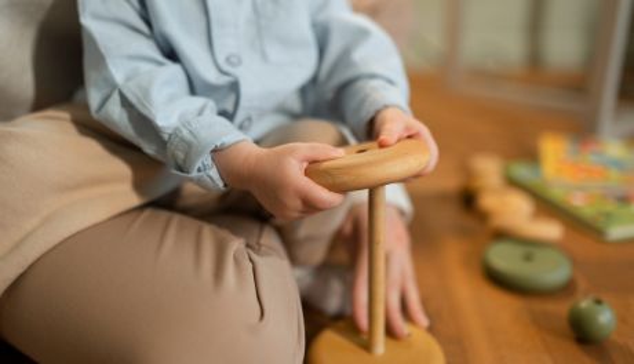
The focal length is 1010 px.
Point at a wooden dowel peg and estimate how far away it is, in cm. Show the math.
Pixel: (376, 269)
Opposite edges: (376, 188), (376, 355)
Size in the image = 355 - 188 = 167 px
True size ~ 13.1 cm
Depth = focal length * true size / size in the image = 1010 * 13.1 / 167 = 79.2 cm
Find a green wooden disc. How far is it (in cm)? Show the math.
Pixel: (527, 265)
Opposite edges: (484, 258), (571, 273)
Size in the image = sqrt((571 - 484)**2 + (273 - 258)**2) = 88 px
True size ~ 8.5 cm
Depth = focal length * true size / size in the image = 1010 * 8.5 / 88 = 97.6 cm
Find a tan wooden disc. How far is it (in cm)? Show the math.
Pixel: (371, 166)
Opposite edges: (309, 177), (427, 155)
Size in the image = sqrt((427 - 309)**2 + (177 - 155)**2) = 120 px
True size ~ 8.6 cm
Depth = focal length * true size / size in the image = 1010 * 8.6 / 120 = 72.4 cm
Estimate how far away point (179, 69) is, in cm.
85.0
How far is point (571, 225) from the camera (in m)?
1.08
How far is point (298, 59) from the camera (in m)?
0.91
